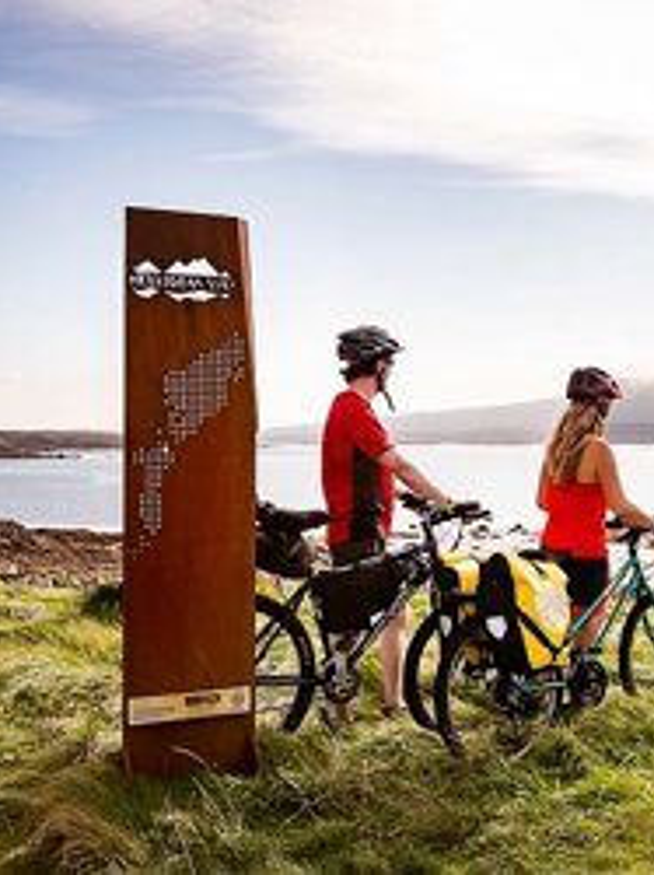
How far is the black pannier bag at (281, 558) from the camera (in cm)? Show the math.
Opposite edges: (254, 555), (315, 556)
True span ≈ 32.1 cm
Span in pixels = √((315 - 254)² + (556 - 555)²) = 61 px
Focal length ≈ 1140 px
Distance = focal length × true span / span in pixels = 1140 × 32.1 / 61 = 599.9 cm
